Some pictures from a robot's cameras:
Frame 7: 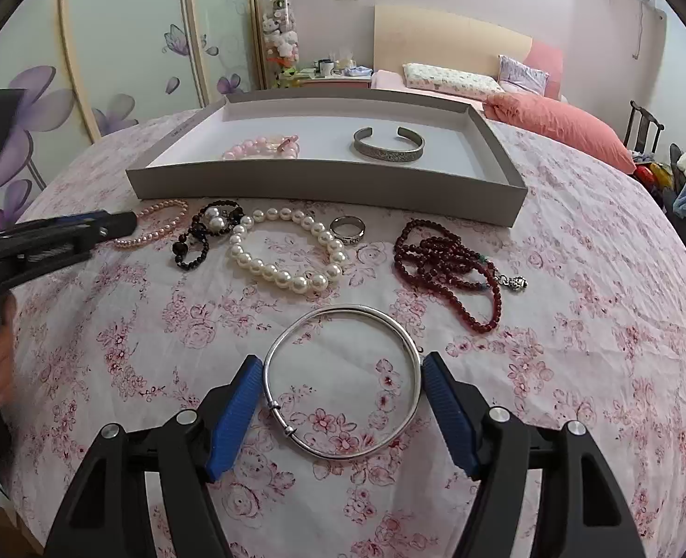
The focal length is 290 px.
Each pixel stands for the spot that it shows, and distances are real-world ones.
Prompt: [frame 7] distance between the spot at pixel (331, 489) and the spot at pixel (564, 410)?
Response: approx. 0.117 m

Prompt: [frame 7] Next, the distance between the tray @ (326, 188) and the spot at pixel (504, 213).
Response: approx. 0.124 m

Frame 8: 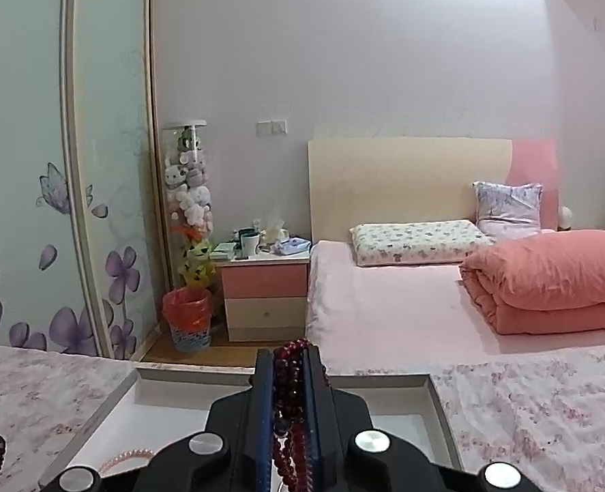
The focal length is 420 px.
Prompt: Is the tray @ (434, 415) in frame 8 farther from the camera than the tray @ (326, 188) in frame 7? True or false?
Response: true

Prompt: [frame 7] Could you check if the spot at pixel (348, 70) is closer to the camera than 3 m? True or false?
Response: true

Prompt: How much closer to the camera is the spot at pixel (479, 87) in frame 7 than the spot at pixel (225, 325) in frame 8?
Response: 0.954 m

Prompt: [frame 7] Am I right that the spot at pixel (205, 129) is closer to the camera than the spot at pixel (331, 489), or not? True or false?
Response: false

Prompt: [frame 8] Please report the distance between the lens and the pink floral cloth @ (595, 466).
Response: approx. 0.269 m

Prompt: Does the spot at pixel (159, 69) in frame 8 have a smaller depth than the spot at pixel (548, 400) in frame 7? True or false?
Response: false

